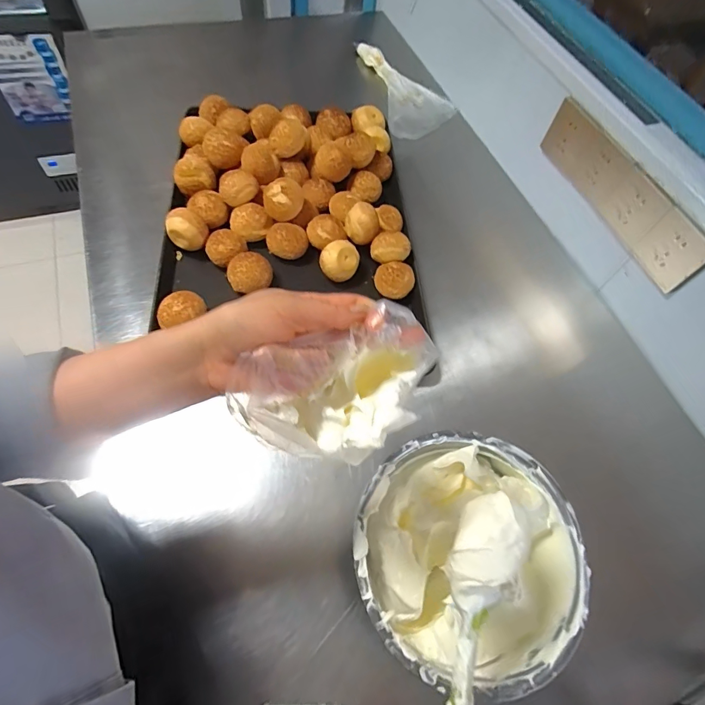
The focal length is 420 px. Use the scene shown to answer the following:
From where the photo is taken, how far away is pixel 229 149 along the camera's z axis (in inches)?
26.89

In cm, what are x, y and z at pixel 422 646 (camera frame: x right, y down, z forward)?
(7.0, 29.6, 42.4)

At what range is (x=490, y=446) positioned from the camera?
0.488 metres

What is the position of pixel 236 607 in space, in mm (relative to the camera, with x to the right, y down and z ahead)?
(-125, 277, 457)

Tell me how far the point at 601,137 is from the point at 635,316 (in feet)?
0.902

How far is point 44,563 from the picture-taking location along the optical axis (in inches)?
8.24

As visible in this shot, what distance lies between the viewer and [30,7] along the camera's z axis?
0.988m

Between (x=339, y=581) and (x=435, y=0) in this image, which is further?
(x=435, y=0)

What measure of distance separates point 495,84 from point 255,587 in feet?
3.353

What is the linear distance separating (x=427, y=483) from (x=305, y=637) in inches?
8.33

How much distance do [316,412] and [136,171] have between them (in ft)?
2.199

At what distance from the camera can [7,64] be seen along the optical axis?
42.28 inches

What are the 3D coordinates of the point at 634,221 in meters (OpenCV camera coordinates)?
(0.410, -0.190, 0.612)

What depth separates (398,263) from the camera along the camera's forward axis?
655mm

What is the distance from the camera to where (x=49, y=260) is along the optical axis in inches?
58.87

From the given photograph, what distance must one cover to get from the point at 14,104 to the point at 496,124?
4.271 ft

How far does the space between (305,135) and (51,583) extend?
28.94 inches

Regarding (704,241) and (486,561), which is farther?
(704,241)

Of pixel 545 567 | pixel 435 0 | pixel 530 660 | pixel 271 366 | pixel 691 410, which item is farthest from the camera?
pixel 435 0

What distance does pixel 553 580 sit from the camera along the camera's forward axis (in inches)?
17.20

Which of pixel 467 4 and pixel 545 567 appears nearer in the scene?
pixel 545 567

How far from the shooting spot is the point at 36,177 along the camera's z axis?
1396 millimetres

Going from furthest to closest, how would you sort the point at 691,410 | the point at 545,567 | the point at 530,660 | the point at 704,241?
the point at 691,410 > the point at 704,241 > the point at 545,567 > the point at 530,660
